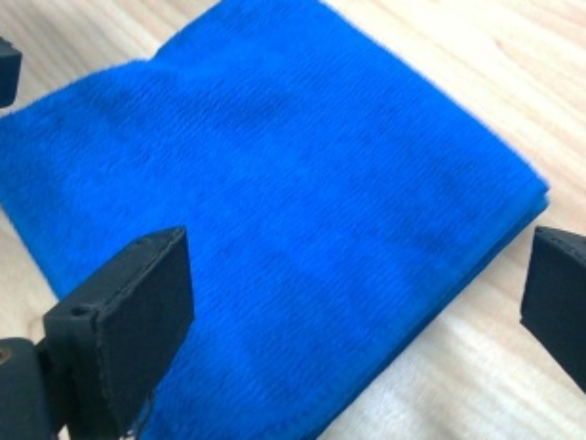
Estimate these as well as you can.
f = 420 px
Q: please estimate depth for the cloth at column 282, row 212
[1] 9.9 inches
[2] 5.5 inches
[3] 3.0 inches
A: 2
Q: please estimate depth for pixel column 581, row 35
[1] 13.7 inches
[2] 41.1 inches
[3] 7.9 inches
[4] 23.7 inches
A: 3
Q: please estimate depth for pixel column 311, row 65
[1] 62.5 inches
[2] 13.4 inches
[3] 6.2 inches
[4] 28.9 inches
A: 3
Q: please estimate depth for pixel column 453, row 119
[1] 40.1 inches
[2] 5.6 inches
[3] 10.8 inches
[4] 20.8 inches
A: 2
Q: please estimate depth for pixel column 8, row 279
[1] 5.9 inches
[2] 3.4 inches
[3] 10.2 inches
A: 1
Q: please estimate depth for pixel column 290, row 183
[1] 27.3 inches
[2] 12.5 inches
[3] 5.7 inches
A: 3
